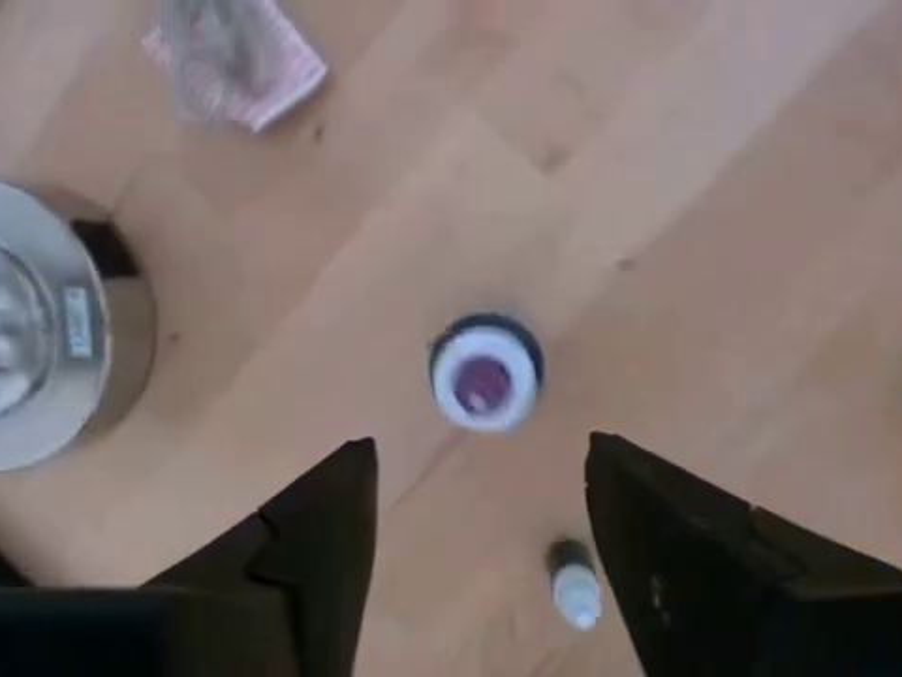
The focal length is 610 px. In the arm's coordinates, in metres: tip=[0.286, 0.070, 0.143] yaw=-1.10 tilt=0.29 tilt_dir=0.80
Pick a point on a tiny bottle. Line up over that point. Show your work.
Tiny bottle: at (574, 587)
Going straight down, the gripper lands at: (480, 365)
Gap right in the image ≈ 0.036 m
Gap up in the image ≈ -0.088 m
Image right, in the arm's axes = (cos(yaw), sin(yaw)) = (cos(-1.10), sin(-1.10)) = (0.454, -0.891)
Image up, in the arm's axes = (-sin(yaw), cos(yaw)) = (0.891, 0.454)
Move = gap right * image right + gap up * image up = 0.036 * (0.454, -0.891) + (-0.088) * (0.891, 0.454) = (-0.062, -0.072) m
Goal = tip + move = (0.286, 0.070) + (-0.062, -0.072) = (0.224, -0.002) m
Distance to move = sqrt((-0.062)^2 + (-0.072)^2) = 0.095 m
Lined up to begin with (within 0.02 m)? 0.095 >= 0.02, so no
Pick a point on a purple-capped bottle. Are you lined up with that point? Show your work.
Purple-capped bottle: at (485, 373)
Going straight down, the gripper lands at: (480, 365)
Gap right in the image ≈ 0.002 m
Gap up in the image ≈ -0.003 m
Image right, in the arm's axes = (cos(yaw), sin(yaw)) = (cos(-1.10), sin(-1.10)) = (0.454, -0.891)
Image up, in the arm's axes = (-sin(yaw), cos(yaw)) = (0.891, 0.454)
Move = gap right * image right + gap up * image up = 0.002 * (0.454, -0.891) + (-0.003) * (0.891, 0.454) = (-0.002, -0.003) m
Goal = tip + move = (0.286, 0.070) + (-0.002, -0.003) = (0.284, 0.067) m
Distance to move = sqrt((-0.002)^2 + (-0.003)^2) = 0.004 m
Lined up (within 0.02 m)? 0.004 < 0.02, so yes
